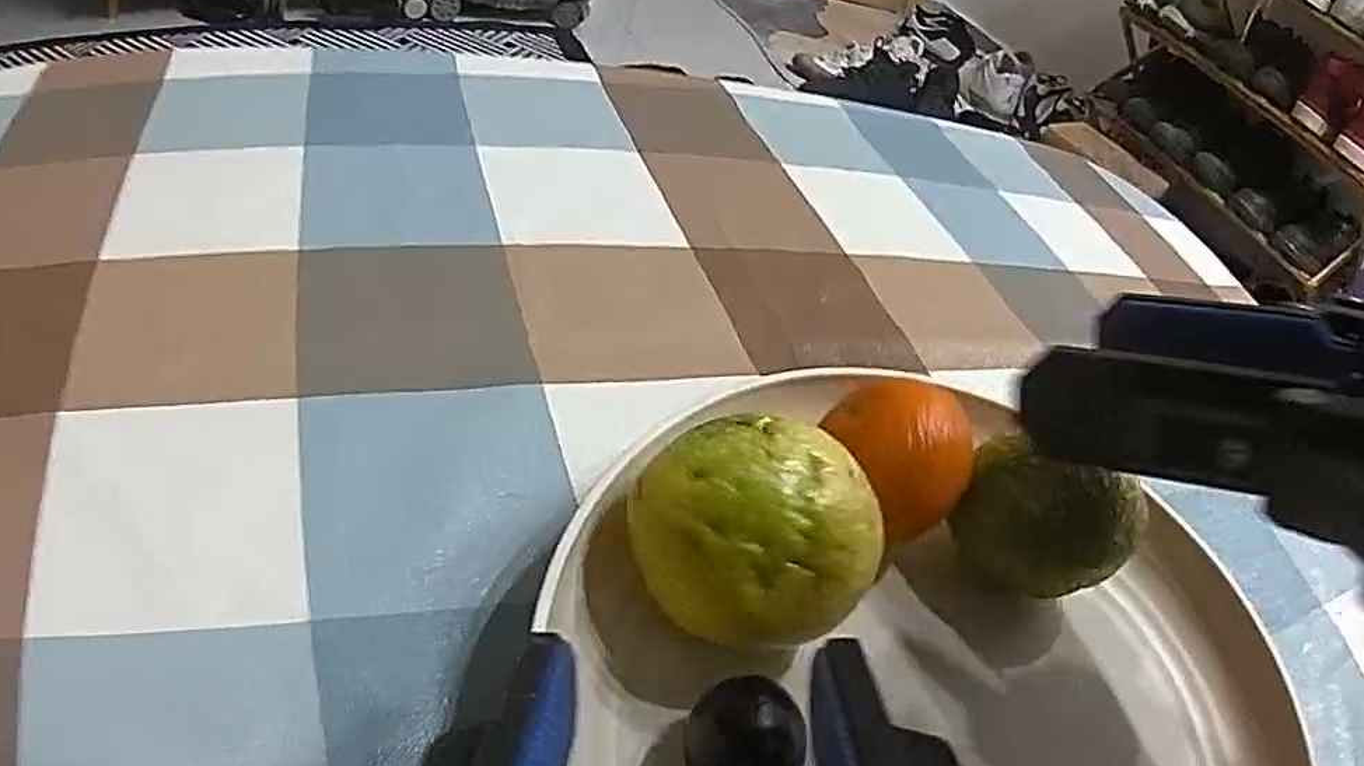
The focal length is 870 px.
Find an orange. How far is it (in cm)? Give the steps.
Pixel: (905, 434)
Opposite edges: (873, 381), (946, 516)
Apparent span = sqrt((946 - 873)**2 + (516 - 381)**2) = 153 px
True span ~ 3.6 cm
Depth = focal length * true span / apparent span = 870 * 3.6 / 153 = 20.5 cm
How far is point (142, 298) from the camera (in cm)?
20.8
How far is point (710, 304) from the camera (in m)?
0.27
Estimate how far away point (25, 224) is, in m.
0.21
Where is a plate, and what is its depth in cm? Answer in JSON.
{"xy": [1130, 712], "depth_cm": 19.8}
